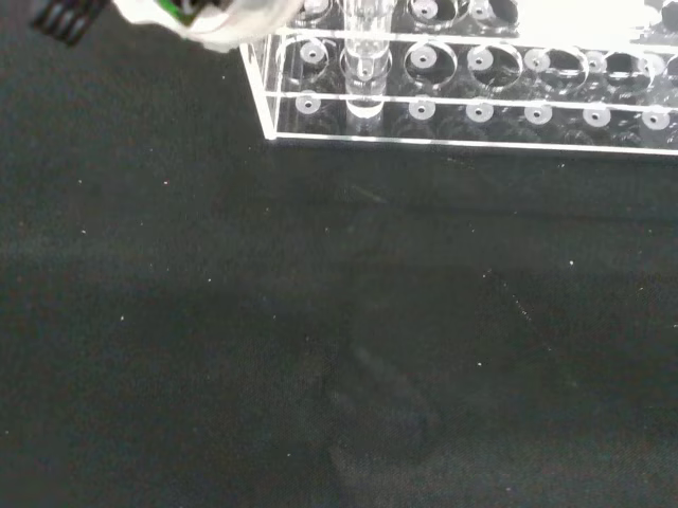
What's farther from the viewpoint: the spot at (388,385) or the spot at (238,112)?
spot at (238,112)
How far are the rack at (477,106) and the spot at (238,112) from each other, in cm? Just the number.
10.0
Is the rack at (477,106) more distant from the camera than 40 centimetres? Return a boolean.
false
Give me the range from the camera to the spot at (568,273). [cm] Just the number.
25.2
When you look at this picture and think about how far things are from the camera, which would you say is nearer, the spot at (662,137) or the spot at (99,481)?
spot at (99,481)
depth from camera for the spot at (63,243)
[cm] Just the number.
25.6
